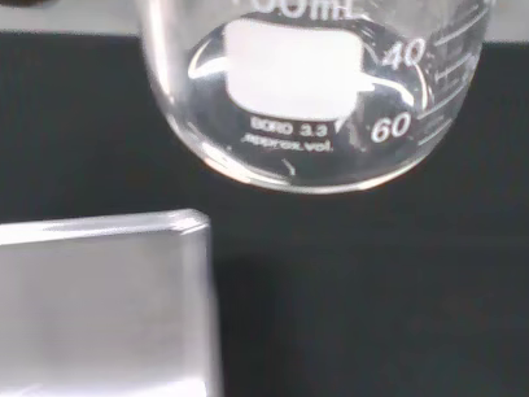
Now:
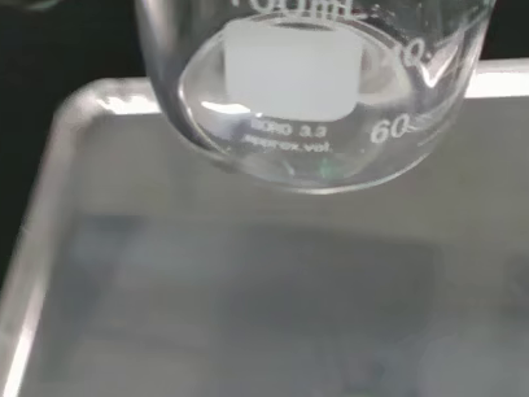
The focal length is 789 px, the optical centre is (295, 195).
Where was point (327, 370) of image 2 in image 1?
[30, 352]
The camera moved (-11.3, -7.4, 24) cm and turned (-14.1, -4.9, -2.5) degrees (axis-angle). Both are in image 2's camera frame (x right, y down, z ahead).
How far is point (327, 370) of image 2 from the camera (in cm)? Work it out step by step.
Same point in image 1: (30, 352)
Lens distortion: small
With the camera's turn undone = (30, 352) rotated by (14.1, 4.9, 2.5) degrees = (105, 145)
Shift in y = 145 - 370 = -225 px
Pixels from centre = 145 - 195 = -50 px
Depth = (focal length × move down - pixels from centre × move ahead) / shift = (789 × (-7.4) - (-50) × 24) / (-225) = (-5838.6 - (-1200)) / (-225) = -4638.6 / (-225) = 20.6 cm
